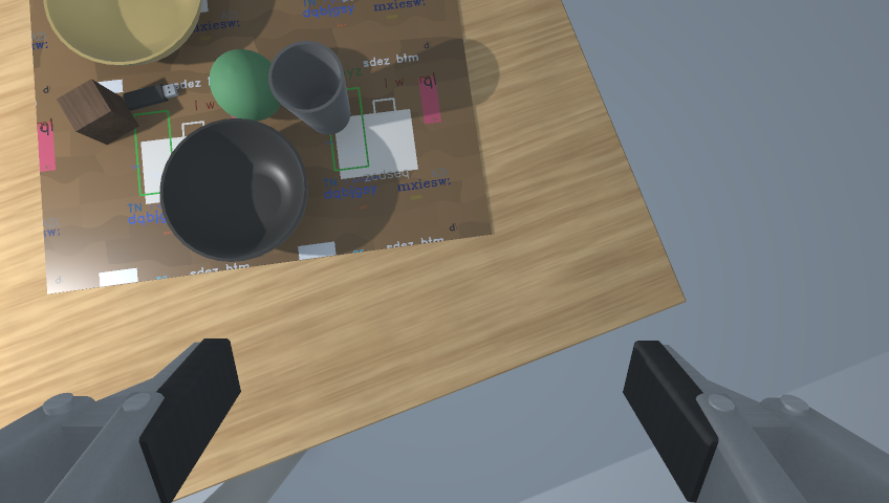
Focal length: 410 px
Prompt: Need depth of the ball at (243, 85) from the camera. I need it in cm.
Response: 37.9

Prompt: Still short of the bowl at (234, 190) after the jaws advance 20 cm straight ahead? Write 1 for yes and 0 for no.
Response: 1

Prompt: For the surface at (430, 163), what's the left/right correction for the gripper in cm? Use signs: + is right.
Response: -0.7

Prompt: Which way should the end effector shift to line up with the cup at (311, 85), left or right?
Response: left

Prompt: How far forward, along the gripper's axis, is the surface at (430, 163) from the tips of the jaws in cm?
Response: 35.6

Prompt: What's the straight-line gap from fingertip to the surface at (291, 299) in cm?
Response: 35.6

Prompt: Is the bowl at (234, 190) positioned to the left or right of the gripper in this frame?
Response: left

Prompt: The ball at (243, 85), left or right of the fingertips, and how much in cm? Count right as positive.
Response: -17.7

